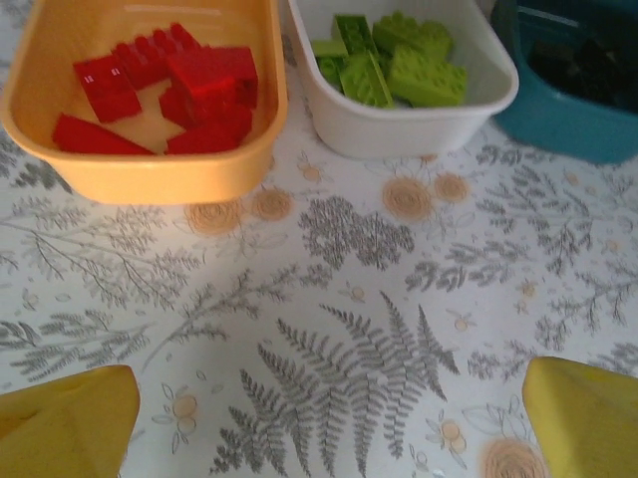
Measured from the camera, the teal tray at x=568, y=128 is 0.317 m away.
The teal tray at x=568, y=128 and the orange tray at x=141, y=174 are 0.327 m apart.
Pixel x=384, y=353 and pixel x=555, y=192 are 0.215 m apart.
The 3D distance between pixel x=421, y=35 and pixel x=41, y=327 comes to 0.371 m.
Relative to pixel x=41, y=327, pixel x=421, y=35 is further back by 0.126 m.
